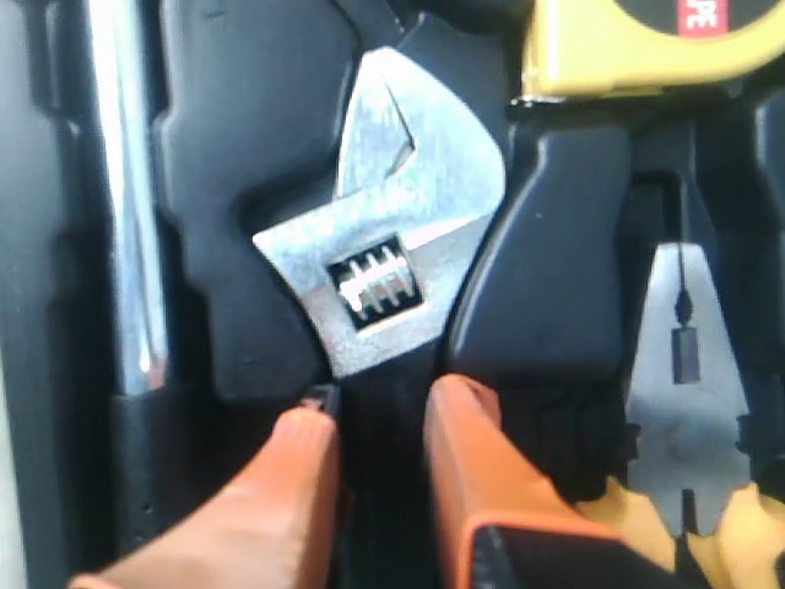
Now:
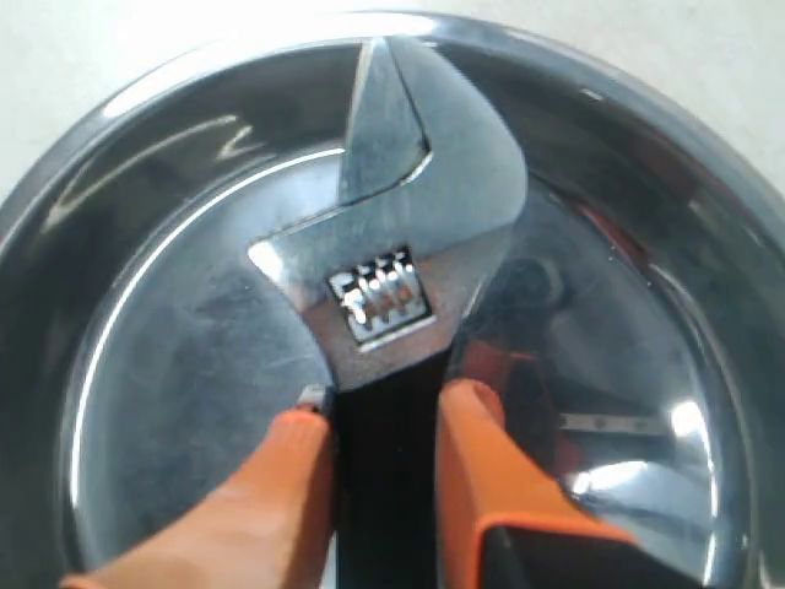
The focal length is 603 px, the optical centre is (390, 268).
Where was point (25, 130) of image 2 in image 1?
out of view
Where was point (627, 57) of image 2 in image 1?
out of view
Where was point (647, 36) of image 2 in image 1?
out of view
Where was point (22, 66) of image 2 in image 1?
out of view
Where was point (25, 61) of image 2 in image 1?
out of view
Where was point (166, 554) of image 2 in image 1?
on the gripper
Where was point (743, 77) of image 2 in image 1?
out of view
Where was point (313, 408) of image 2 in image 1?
on the gripper
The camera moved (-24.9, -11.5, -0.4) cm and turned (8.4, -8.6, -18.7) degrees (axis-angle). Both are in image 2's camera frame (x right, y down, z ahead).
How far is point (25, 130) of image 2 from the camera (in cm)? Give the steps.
Match in image 1: out of view, so can't triangulate
Depth ≈ 21.3 cm
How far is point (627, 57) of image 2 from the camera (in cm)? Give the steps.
Match in image 1: out of view, so can't triangulate
Depth ≈ 17.7 cm
